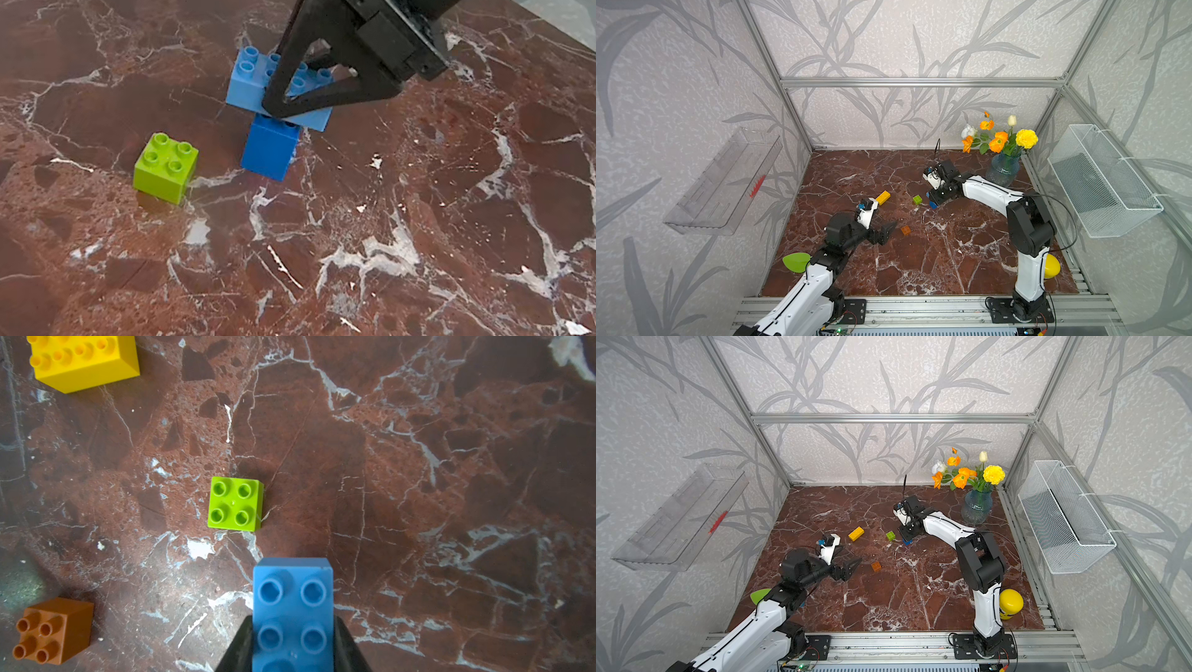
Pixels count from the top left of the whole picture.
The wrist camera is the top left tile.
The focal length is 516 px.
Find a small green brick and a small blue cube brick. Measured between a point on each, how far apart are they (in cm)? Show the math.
Small green brick: pixel (164, 167), depth ≈ 32.1 cm
Small blue cube brick: pixel (270, 148), depth ≈ 34.5 cm
Offset across the image ≈ 6.7 cm
Depth offset = 34.5 - 32.1 = 2.4 cm
Total distance = √(offset across the image² + depth offset²) = √(6.7² + 2.4²) = 7.1 cm
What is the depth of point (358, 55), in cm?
26.2
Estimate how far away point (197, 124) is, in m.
0.382
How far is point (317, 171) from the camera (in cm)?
37.6
